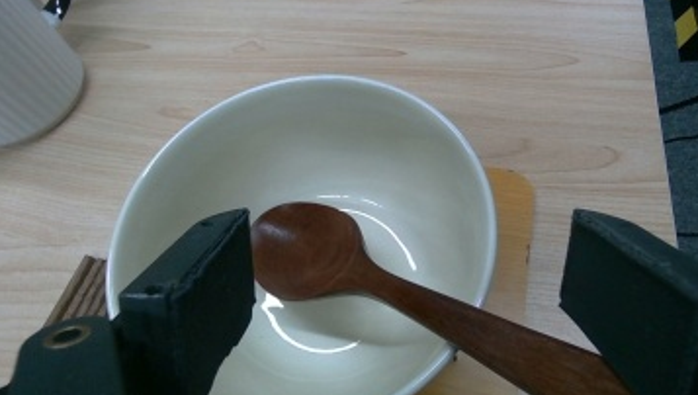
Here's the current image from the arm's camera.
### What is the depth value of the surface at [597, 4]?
25.1 cm.

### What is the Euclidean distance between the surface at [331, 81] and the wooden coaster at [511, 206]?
10.0 cm.

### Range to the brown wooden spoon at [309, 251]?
16.5 cm.

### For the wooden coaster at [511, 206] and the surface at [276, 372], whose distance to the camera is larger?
The wooden coaster at [511, 206].

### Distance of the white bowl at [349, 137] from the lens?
17.2 cm.

